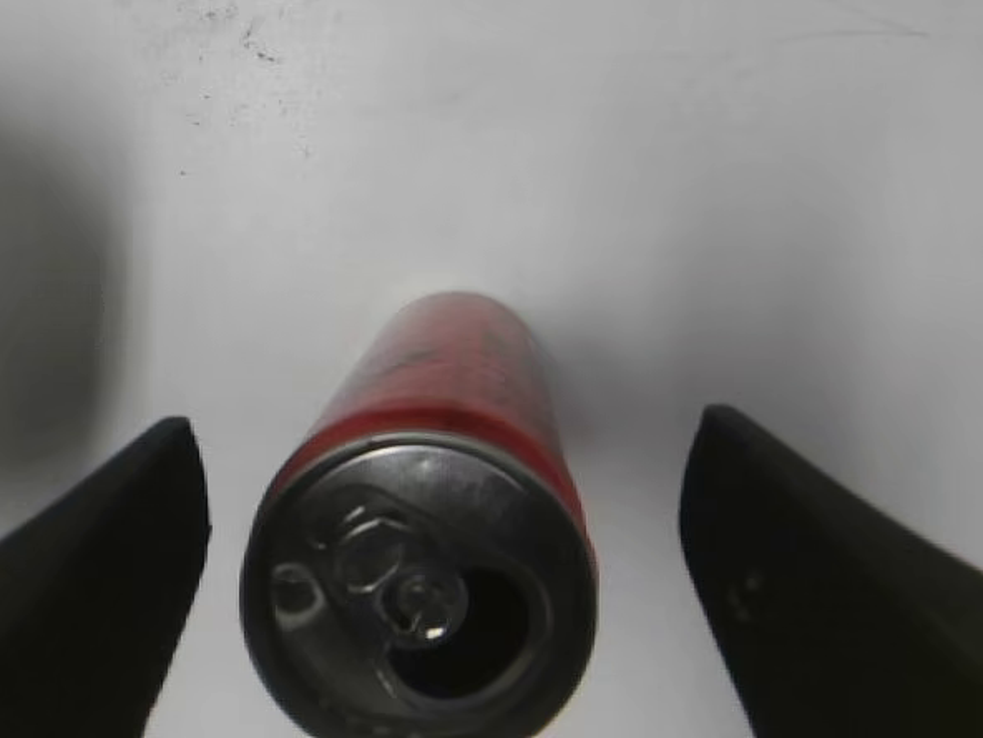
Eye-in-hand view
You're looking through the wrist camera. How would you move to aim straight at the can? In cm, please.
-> left 0.4 cm, then down 0.4 cm
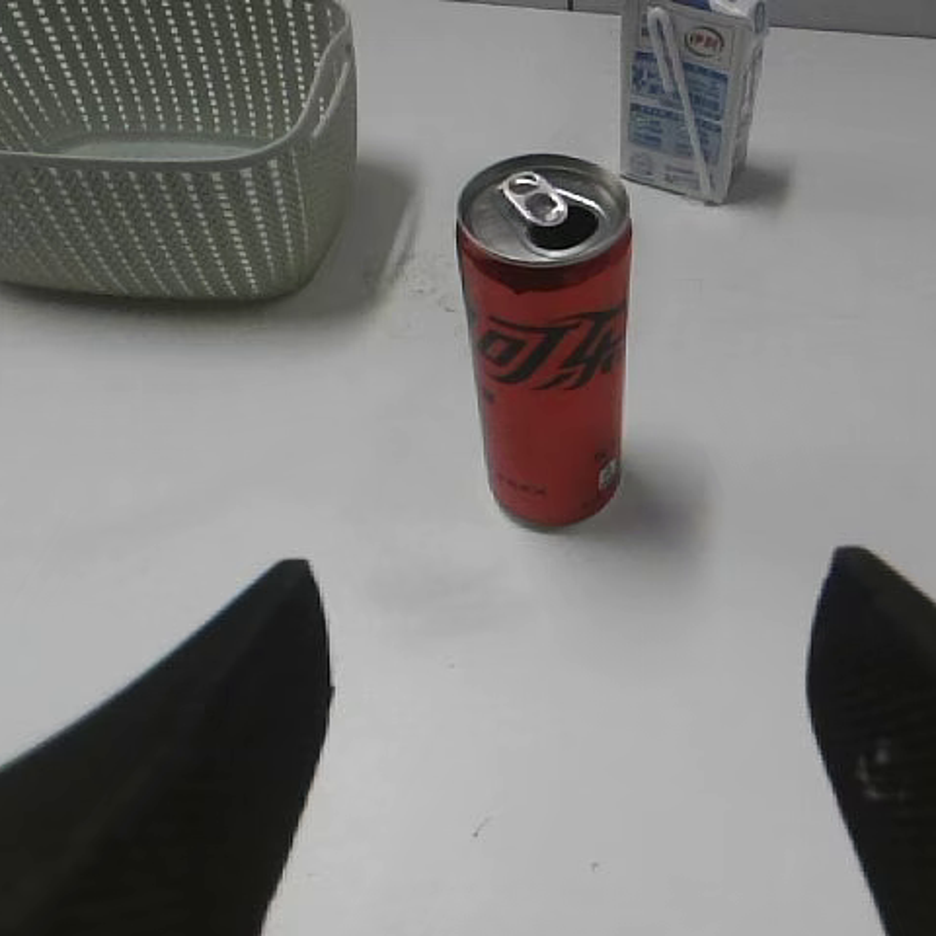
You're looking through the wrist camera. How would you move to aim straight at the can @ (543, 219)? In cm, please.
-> left 0.6 cm, then up 1.3 cm
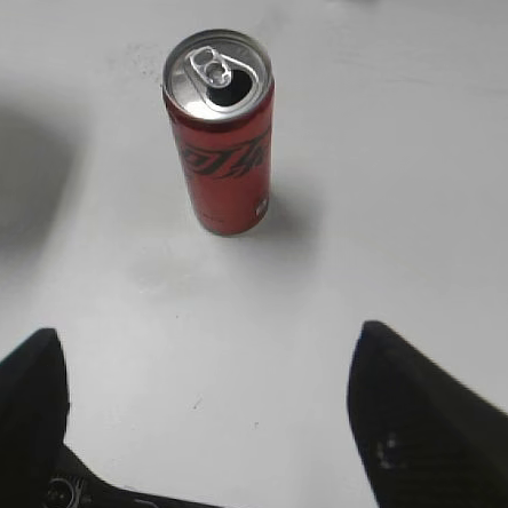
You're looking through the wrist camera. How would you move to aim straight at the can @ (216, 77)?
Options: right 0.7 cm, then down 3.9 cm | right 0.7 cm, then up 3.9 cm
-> right 0.7 cm, then up 3.9 cm
